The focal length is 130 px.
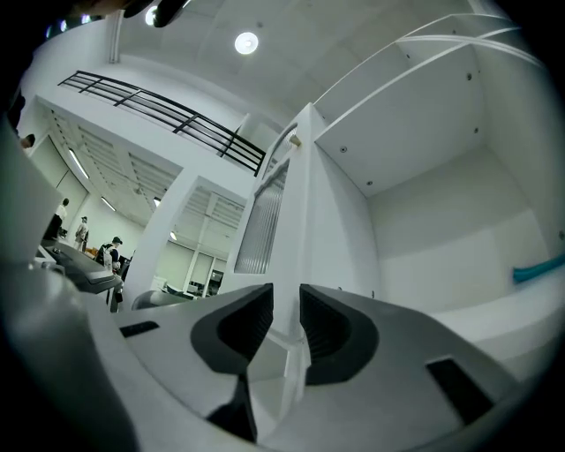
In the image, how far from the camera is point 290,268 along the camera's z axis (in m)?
0.141

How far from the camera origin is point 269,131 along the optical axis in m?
3.464

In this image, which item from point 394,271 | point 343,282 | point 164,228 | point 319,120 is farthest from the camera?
point 164,228

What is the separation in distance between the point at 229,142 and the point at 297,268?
9.616 feet

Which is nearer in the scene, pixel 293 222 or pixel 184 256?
pixel 293 222

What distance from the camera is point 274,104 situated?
296.5 cm

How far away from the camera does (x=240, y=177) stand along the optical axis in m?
1.864

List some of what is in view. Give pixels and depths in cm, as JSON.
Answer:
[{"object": "small knob", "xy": [294, 139], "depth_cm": 25.9}]

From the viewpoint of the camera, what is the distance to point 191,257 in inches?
185.40

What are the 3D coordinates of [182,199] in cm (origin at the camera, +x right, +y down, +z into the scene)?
(-114.2, -26.2, 129.0)

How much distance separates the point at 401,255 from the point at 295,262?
26.1cm

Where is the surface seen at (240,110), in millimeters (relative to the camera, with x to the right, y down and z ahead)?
(-1177, -3092, 2945)

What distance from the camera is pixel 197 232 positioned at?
356.7 centimetres

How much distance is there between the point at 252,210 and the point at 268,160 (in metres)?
0.247

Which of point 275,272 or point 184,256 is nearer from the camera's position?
point 275,272

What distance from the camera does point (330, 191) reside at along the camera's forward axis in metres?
0.214

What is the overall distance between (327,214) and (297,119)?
16.53 inches

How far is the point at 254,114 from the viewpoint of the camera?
303.5 cm
